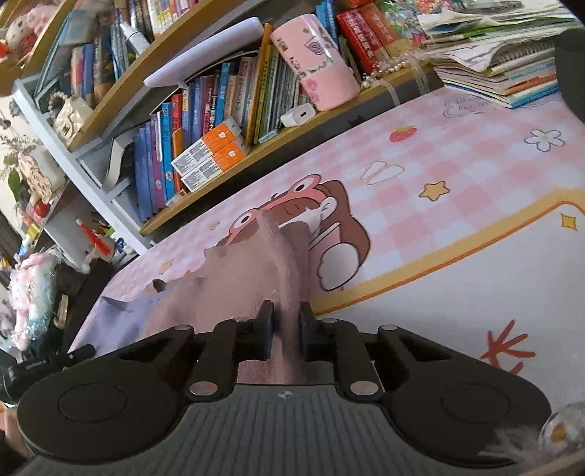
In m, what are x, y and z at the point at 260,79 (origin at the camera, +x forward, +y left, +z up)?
(0.435, 0.043, 0.300)

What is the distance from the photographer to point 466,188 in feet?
0.544

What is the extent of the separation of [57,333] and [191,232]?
534 millimetres

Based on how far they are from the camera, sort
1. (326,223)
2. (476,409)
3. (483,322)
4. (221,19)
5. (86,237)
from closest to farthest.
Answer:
(476,409)
(483,322)
(326,223)
(221,19)
(86,237)

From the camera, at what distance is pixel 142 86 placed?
0.482m

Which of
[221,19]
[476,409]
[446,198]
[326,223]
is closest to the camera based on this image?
[476,409]

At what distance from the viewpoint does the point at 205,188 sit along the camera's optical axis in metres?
0.520

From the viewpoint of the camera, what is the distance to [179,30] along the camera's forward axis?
34.0 cm

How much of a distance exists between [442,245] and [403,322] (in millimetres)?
56

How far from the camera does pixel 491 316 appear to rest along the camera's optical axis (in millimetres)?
99

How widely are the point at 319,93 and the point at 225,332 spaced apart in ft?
1.349

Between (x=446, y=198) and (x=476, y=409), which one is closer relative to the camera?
(x=476, y=409)

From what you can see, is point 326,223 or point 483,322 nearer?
point 483,322

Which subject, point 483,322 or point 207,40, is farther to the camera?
point 207,40

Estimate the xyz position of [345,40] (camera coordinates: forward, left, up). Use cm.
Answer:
(38.9, -11.3, 37.2)

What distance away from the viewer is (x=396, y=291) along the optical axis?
147 millimetres

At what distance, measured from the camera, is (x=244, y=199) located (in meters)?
0.434

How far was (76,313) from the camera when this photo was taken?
0.556m

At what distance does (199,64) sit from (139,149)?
0.266 metres

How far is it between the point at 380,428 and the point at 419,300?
0.105m

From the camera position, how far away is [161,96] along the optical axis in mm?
532

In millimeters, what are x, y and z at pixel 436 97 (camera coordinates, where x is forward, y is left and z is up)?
(312, -223, 213)

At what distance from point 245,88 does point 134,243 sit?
436 mm
